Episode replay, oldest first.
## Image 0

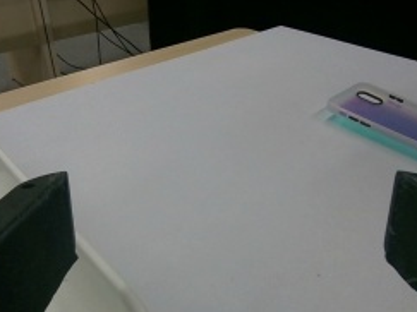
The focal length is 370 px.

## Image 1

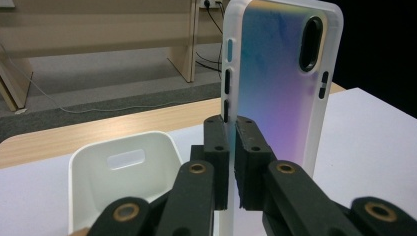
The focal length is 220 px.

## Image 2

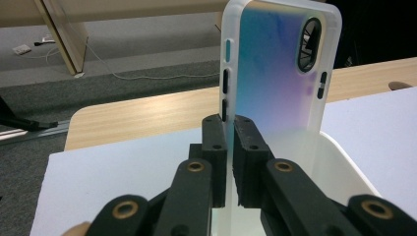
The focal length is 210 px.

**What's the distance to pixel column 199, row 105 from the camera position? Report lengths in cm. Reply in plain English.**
33.5 centimetres from the camera.

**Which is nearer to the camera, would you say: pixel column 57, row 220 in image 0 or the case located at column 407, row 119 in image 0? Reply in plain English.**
Pixel column 57, row 220 in image 0 is in front.

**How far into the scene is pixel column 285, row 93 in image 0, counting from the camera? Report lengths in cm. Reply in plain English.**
The camera is 46.5 centimetres from pixel column 285, row 93 in image 0.

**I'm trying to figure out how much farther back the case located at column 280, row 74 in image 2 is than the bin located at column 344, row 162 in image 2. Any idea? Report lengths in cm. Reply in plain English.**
My estimate is 3.1 centimetres.

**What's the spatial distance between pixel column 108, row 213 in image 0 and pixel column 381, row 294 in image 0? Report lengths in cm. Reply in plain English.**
I get 19.1 centimetres.

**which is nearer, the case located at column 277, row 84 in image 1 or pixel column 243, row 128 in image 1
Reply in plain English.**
Pixel column 243, row 128 in image 1 is closer.

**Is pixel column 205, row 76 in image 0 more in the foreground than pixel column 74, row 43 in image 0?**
Yes

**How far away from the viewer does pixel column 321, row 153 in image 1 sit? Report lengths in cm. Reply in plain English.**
Roughly 37.6 centimetres from the viewpoint.

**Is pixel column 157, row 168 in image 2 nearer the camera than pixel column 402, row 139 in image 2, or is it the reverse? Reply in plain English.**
It looks like pixel column 157, row 168 in image 2 is nearer.

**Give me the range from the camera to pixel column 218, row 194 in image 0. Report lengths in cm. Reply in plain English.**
Close to 29.9 centimetres.

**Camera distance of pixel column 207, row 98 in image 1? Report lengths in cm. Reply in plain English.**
Maybe 172.3 centimetres.

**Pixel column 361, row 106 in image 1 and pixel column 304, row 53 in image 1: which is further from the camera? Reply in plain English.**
Pixel column 361, row 106 in image 1 is more distant.

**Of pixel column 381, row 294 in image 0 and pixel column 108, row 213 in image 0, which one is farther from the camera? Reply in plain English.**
Pixel column 108, row 213 in image 0 is the farther one.

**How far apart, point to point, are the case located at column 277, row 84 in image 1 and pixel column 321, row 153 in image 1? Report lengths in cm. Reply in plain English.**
Looks like 27.8 centimetres.

